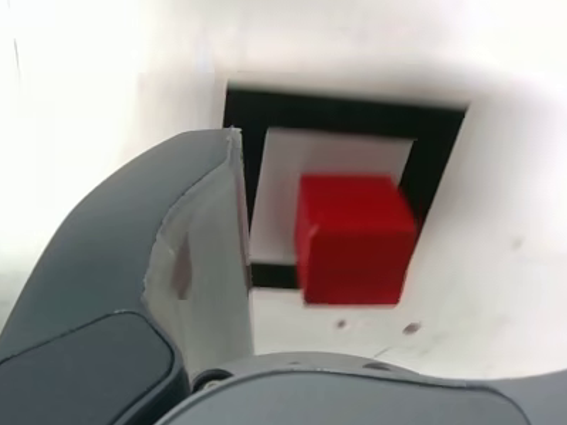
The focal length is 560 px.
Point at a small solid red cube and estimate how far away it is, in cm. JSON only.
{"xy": [355, 229], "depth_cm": 20.9}
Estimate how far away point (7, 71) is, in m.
0.21
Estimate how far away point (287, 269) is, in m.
0.27
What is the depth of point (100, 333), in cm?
7.3
